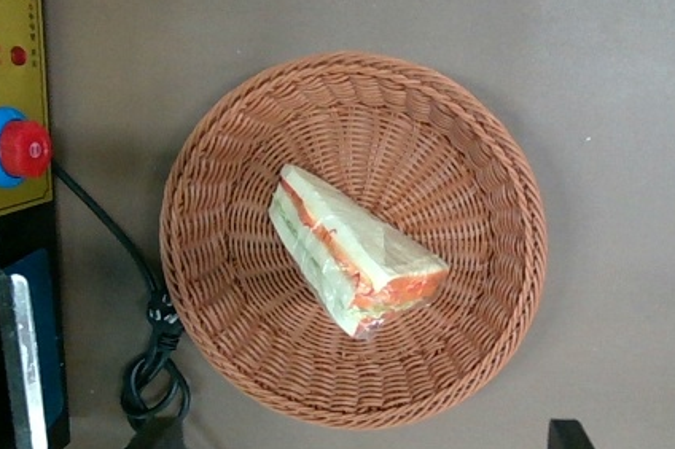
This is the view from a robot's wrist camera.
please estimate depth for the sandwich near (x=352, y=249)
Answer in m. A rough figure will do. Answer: 0.41m.
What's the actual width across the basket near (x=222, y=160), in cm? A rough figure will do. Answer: 29cm.
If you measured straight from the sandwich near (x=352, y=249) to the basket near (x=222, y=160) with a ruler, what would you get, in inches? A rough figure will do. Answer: 6in.
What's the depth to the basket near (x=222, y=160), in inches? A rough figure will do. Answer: 19in.
